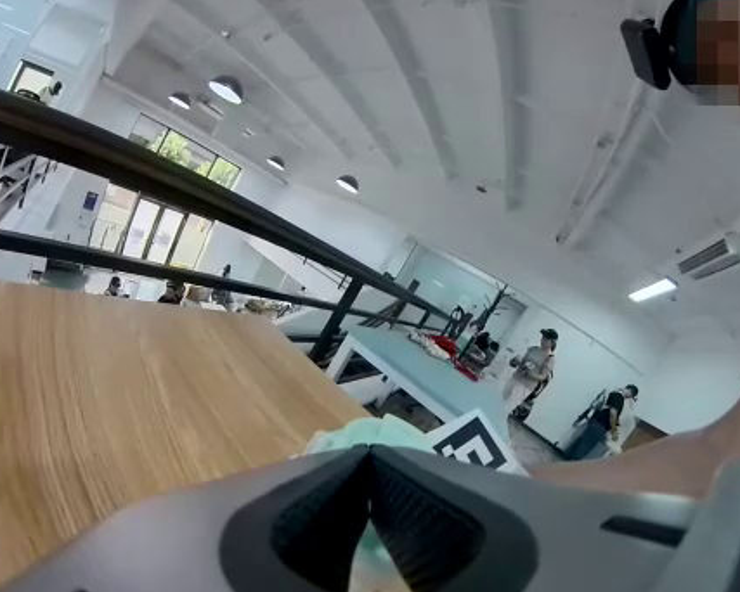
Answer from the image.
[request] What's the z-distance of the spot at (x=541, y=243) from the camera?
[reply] Around 447.5 cm.
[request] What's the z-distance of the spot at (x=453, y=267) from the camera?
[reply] Around 550.3 cm.
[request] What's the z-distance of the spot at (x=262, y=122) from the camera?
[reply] Around 562.1 cm.
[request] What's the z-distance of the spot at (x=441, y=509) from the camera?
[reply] Around 6.2 cm.
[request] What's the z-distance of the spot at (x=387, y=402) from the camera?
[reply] Around 235.0 cm.
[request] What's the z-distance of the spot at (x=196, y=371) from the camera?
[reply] Around 34.3 cm.
